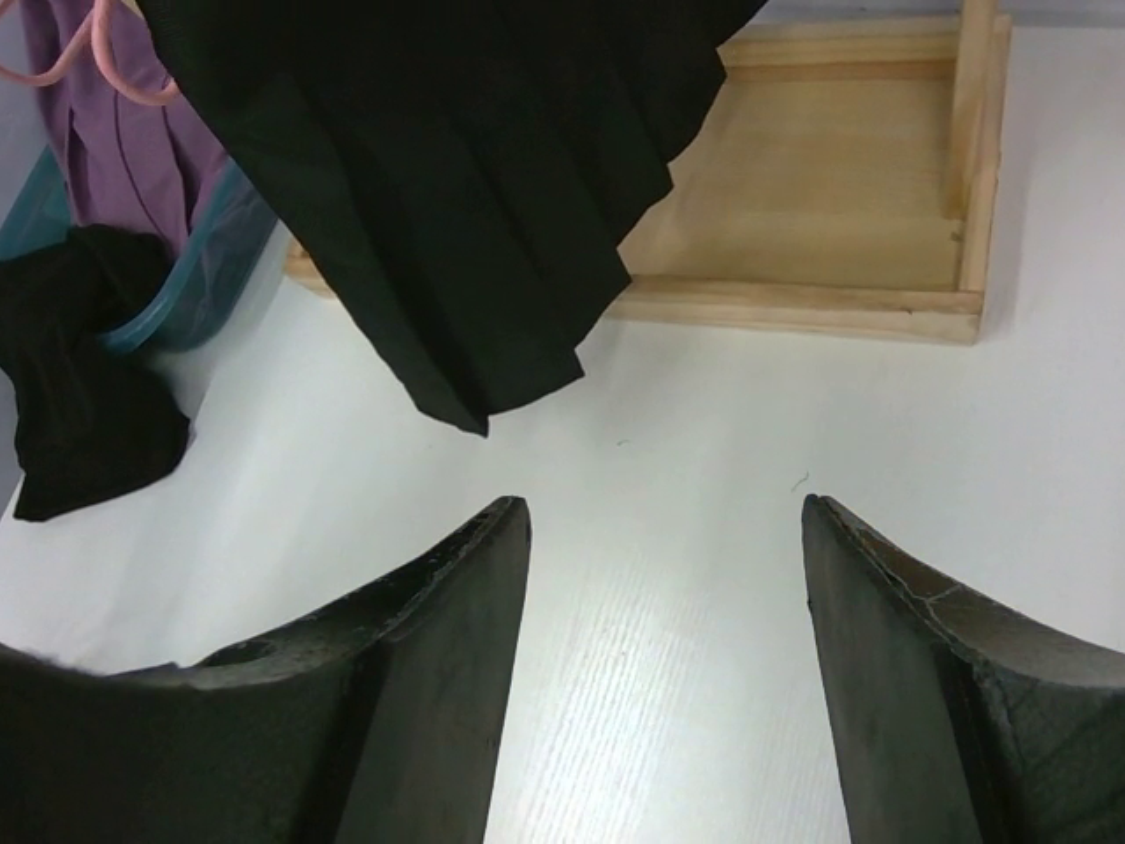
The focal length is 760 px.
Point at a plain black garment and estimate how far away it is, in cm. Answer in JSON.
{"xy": [102, 426], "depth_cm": 65.2}
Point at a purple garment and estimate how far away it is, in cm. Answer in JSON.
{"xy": [139, 153], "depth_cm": 70.2}
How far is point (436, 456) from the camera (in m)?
0.615
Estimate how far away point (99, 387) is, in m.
0.638
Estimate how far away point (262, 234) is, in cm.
73.4
